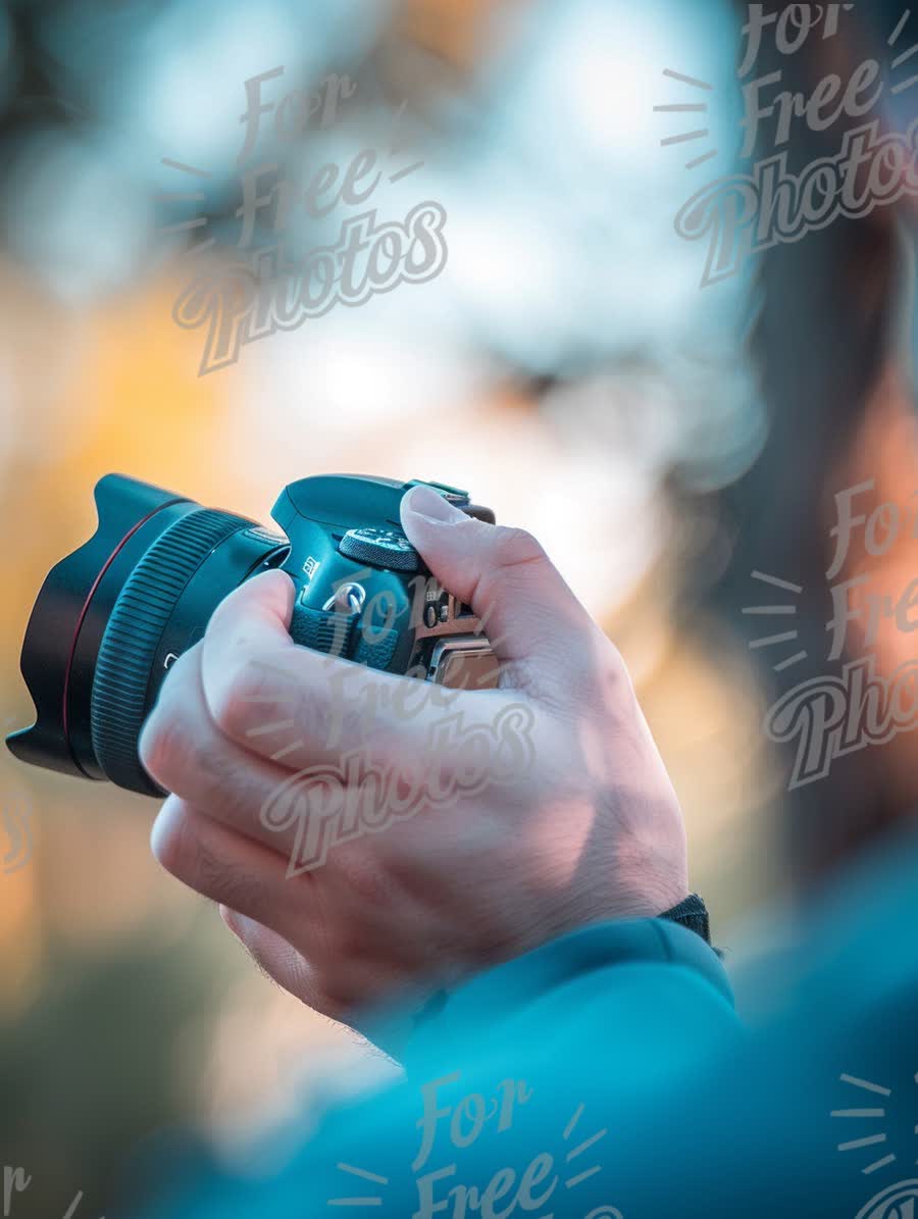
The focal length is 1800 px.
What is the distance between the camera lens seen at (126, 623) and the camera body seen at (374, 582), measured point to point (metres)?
0.075
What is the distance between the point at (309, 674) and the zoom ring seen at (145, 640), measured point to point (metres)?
0.080
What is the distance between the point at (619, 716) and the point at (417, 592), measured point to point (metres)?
0.055
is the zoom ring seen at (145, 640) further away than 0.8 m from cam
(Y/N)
N
